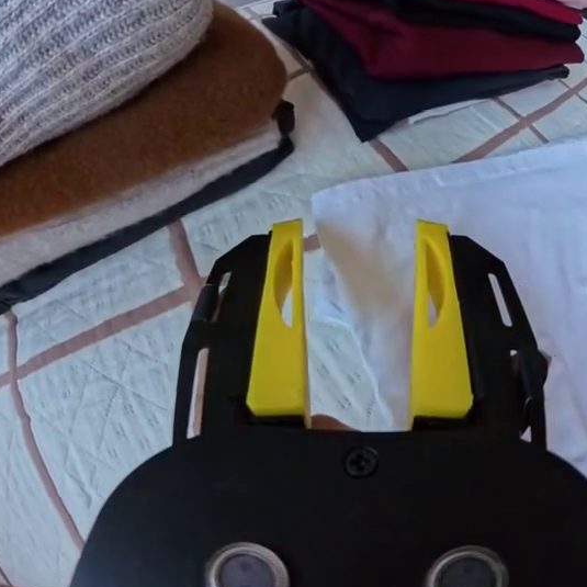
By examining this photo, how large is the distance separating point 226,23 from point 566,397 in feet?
1.154

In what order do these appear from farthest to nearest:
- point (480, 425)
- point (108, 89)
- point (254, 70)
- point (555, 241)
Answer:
1. point (555, 241)
2. point (254, 70)
3. point (108, 89)
4. point (480, 425)

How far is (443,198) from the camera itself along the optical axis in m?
0.227

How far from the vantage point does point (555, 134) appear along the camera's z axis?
24.1cm

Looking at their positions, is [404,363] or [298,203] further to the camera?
[298,203]

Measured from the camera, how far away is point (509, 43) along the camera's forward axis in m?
0.186

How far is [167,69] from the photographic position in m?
0.140

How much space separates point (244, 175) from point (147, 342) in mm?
147

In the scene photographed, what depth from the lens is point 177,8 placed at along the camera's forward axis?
0.097m

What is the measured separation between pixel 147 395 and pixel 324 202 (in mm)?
194

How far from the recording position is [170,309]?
21.8 centimetres

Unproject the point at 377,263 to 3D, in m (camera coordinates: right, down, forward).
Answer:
(0.061, -0.020, 0.216)

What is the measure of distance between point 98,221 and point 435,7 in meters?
0.300

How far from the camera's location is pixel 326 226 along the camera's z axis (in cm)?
23.0

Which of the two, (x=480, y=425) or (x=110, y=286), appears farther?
(x=110, y=286)

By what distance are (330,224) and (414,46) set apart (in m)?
0.168

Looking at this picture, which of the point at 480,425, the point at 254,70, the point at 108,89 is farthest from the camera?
the point at 254,70

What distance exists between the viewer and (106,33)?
0.090 meters

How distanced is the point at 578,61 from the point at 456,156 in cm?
28.0

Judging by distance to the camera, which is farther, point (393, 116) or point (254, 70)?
point (393, 116)

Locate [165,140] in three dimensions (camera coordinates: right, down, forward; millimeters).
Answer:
(-83, -89, 169)

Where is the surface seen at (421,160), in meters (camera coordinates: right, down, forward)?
(0.115, -0.118, 0.243)

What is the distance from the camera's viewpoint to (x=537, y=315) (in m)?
0.183
